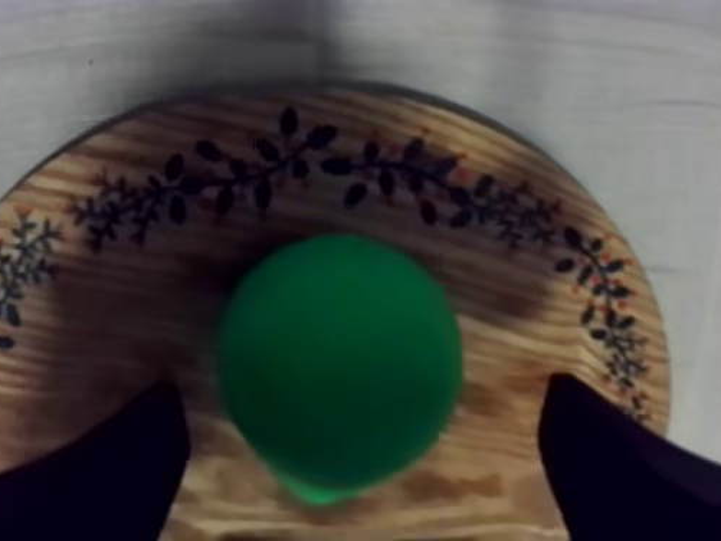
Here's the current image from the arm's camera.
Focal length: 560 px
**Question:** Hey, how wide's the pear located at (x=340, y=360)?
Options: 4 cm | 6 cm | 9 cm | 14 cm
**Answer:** 6 cm

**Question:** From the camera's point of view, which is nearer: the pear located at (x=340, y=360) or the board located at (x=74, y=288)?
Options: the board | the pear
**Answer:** the pear

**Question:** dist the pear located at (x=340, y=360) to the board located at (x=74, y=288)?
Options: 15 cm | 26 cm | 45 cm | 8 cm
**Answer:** 8 cm

